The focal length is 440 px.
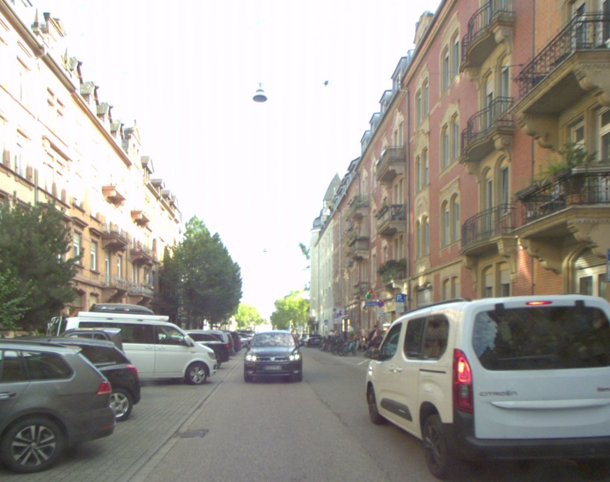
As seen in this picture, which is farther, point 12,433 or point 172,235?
point 172,235

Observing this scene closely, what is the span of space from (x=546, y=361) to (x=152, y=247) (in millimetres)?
44362

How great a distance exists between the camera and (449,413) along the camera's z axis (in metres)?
4.00

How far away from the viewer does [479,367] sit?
4.03 m

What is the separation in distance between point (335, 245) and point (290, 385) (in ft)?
136

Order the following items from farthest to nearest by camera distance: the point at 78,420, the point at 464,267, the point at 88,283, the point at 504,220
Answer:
the point at 88,283
the point at 464,267
the point at 504,220
the point at 78,420

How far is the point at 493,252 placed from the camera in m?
16.8

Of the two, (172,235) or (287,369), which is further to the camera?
(172,235)

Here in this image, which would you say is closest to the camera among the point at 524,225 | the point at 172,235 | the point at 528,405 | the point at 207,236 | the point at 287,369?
the point at 528,405

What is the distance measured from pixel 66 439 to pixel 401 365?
409 centimetres

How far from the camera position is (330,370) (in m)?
18.1

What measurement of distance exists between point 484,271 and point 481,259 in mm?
478

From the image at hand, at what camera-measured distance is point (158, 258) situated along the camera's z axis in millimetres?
46750

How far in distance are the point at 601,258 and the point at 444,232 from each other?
11118 millimetres

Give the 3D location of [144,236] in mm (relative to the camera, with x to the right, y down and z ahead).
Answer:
(-15331, -370, 41248)

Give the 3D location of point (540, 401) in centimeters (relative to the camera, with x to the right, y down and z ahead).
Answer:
(204, 142, 393)

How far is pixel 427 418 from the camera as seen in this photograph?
14.5 ft

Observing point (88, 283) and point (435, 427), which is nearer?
point (435, 427)

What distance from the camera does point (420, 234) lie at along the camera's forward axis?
1013 inches

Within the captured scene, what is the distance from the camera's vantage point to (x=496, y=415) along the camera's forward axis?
3.87 meters

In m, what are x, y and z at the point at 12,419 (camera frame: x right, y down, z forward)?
(-3.08, 1.82, 4.06)

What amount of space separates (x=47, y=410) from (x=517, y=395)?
15.6 feet

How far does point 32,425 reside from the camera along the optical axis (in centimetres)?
415
